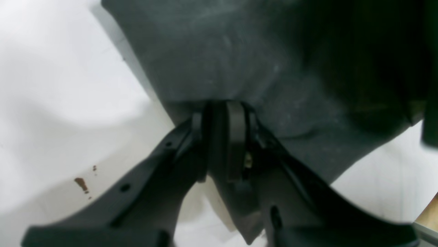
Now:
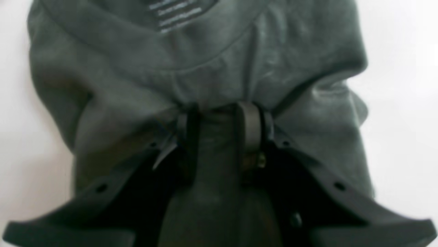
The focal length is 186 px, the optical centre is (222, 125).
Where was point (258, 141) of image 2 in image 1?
moved
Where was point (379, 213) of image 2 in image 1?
on the gripper
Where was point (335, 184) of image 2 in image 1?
on the gripper
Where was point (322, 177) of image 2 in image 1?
on the gripper
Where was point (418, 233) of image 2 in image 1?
on the gripper
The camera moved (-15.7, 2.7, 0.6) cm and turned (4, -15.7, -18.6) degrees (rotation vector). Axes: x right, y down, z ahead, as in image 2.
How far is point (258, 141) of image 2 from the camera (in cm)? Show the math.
In image 1: it moved, so can't triangulate
Depth by eye ~ 8.9 cm
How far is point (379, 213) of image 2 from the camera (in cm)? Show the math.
In image 1: it moves with the camera, so can't triangulate
Depth by eye ~ 5.0 cm
